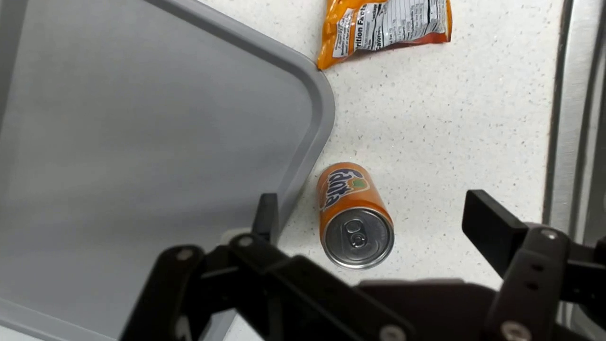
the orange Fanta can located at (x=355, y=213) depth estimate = 252mm
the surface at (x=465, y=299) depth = 87mm
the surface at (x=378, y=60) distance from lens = 315mm
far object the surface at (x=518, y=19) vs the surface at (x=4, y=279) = the surface at (x=4, y=279)
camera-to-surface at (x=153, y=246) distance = 375mm
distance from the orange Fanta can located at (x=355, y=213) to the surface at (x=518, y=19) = 228mm
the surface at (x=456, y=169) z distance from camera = 348mm
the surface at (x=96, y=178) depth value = 351mm
